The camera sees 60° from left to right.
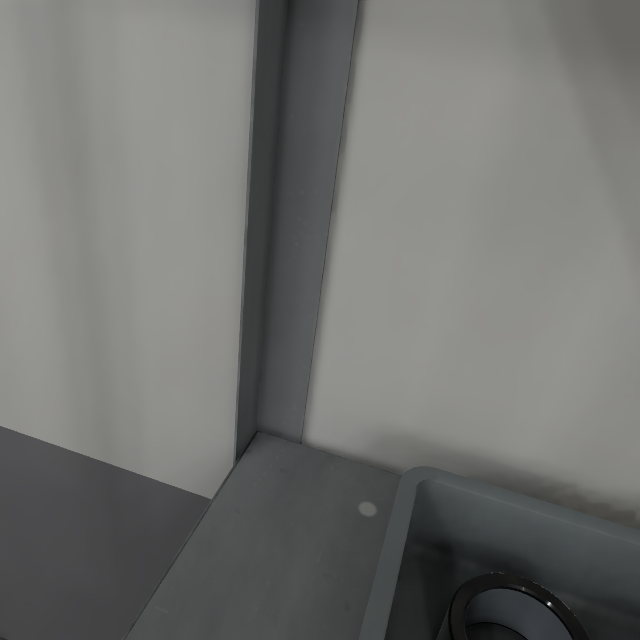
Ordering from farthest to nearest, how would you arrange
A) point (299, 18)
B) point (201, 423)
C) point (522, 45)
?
point (201, 423) → point (299, 18) → point (522, 45)

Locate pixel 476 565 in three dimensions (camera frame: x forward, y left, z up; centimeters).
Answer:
(32.3, -9.1, -14.4)

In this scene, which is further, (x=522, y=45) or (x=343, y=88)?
(x=343, y=88)

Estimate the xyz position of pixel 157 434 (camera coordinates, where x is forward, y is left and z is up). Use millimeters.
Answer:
(459, 135, -95)

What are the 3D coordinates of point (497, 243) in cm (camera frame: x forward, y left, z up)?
(30.2, -9.7, 4.2)

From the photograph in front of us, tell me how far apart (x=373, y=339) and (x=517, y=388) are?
0.093 m

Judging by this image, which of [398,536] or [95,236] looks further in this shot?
[95,236]

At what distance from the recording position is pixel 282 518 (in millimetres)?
345

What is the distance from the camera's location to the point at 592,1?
24.2cm

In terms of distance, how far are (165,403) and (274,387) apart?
0.340ft

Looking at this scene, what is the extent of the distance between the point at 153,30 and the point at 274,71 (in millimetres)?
82

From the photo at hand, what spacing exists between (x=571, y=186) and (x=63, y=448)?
0.466m

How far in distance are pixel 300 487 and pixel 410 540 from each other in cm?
8.0

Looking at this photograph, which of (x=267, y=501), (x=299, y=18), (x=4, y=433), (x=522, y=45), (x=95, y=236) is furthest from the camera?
(x=4, y=433)

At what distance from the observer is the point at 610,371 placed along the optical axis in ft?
1.035

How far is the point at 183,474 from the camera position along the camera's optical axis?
1.547 ft

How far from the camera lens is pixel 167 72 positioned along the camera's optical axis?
1.035ft

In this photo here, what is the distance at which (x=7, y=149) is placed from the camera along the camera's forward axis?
1.227 ft

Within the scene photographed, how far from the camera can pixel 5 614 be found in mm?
703

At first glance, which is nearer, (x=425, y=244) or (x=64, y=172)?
(x=425, y=244)

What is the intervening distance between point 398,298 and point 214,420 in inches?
7.29

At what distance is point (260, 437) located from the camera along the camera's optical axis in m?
0.406

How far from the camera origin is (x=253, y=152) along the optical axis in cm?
28.1
